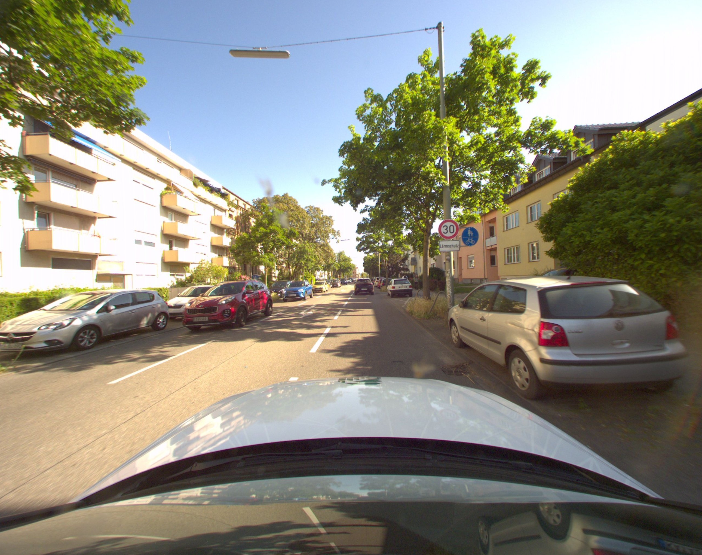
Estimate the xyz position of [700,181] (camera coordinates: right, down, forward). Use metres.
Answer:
(6.29, -1.70, 4.62)

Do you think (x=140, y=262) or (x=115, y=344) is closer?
(x=115, y=344)

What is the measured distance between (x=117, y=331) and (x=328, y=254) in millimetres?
41818

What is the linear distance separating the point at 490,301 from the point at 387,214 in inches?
277

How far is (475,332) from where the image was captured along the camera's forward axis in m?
4.51

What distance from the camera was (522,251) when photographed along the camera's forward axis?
71.8 feet

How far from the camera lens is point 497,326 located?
3.77 m

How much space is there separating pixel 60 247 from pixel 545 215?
2445cm

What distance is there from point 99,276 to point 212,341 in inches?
785

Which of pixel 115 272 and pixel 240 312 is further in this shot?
pixel 115 272

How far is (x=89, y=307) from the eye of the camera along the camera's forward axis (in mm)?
7219

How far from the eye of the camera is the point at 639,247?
512cm

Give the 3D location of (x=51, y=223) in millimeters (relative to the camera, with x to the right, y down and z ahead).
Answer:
(-18853, -3330, 17055)

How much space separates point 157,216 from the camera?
2557cm

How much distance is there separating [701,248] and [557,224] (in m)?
2.75

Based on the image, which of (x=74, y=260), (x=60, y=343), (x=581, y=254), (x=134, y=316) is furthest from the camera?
(x=74, y=260)

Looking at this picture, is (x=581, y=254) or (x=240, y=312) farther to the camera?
(x=240, y=312)

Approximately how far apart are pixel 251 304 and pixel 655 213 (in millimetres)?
11061

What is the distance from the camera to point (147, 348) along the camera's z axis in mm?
6498

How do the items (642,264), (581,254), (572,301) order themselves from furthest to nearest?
(581,254) → (642,264) → (572,301)

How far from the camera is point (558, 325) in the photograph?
2.93 metres

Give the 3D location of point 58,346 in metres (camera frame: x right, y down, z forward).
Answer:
(-6.98, 1.62, 6.46)

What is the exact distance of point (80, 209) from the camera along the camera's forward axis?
17.5 meters
